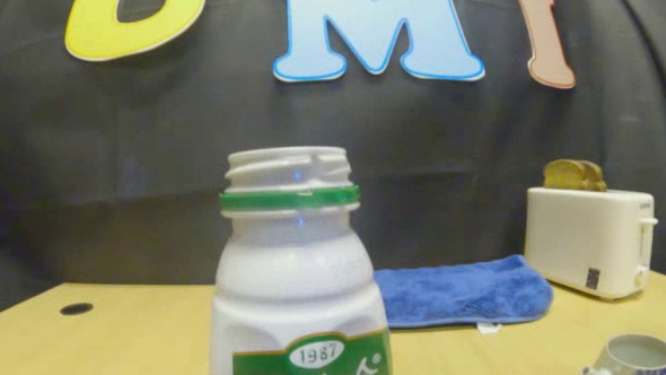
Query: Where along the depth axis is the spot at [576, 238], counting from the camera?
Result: 460 mm
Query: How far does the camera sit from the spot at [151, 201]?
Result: 544 mm
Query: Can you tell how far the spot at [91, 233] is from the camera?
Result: 538 mm
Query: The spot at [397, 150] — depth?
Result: 571 mm
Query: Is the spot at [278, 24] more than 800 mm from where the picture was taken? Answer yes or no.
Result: no
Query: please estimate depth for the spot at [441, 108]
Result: 579 mm
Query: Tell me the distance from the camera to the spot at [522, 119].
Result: 590 mm
